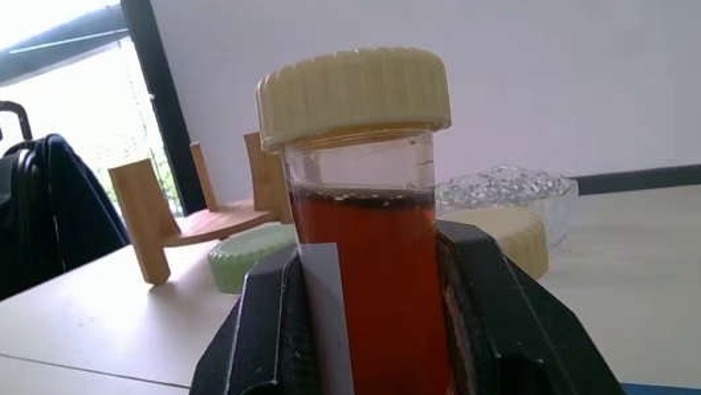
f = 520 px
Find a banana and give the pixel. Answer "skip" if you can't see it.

skip

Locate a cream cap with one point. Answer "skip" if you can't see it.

(x=355, y=92)

